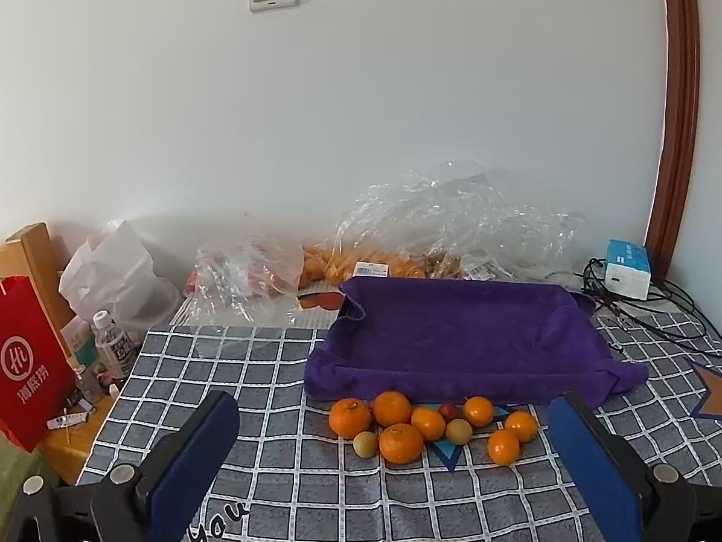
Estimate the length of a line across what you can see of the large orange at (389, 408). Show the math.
Actual size ≈ 3.9 cm
Edge pixels: (372, 412), (410, 404)
Size in the image = √((410 − 372)² + (412 − 404)²) = 39 px
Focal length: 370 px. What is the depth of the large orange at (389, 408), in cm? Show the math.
Depth = focal length × actual size ÷ size in the image = 370 × 3.9 ÷ 39 = 37.0 cm
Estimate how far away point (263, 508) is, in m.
0.27
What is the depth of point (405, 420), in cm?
35.5
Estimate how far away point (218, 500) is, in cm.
27.0
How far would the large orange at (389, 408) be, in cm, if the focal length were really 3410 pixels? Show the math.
Depth = focal length × actual size ÷ size in the image = 3410 × 3.9 ÷ 39 = 341.0 cm
